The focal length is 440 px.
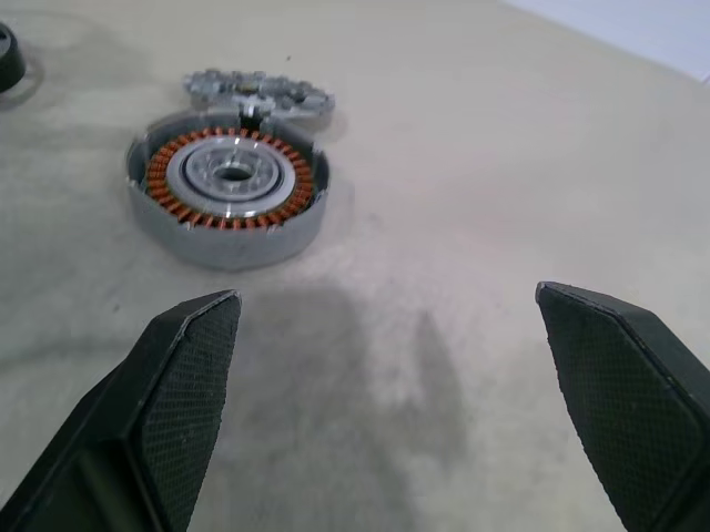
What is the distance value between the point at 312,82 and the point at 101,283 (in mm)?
180

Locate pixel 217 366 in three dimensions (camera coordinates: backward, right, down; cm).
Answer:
(-8.8, -2.7, 2.0)

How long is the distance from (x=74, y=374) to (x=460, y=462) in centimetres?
12.7

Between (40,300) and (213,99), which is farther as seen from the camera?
(213,99)

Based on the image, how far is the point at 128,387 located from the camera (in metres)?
0.062

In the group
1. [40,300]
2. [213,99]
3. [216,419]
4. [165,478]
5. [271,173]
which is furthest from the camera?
[213,99]

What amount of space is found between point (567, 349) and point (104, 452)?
8.0 centimetres

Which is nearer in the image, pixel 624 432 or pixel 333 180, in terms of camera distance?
pixel 624 432

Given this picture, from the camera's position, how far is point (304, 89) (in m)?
0.251

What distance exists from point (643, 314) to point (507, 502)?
0.302ft

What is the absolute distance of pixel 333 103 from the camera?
255 mm

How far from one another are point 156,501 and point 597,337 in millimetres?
76

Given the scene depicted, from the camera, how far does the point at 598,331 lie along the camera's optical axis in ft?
0.254

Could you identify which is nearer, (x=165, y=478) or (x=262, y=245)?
(x=165, y=478)

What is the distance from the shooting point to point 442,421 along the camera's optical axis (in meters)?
0.153

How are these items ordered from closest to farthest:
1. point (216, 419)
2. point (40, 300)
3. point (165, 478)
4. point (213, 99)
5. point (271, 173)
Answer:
point (165, 478) → point (216, 419) → point (40, 300) → point (271, 173) → point (213, 99)

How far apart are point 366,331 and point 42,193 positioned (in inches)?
5.76

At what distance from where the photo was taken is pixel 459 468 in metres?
0.143

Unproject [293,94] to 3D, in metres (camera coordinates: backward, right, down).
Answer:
(-0.245, -0.032, -0.096)

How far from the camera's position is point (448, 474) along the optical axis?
0.464 ft

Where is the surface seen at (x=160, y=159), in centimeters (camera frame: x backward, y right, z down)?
(-19.1, -8.3, -4.7)

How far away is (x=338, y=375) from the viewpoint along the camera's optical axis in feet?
0.514

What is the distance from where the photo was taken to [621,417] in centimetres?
7.0
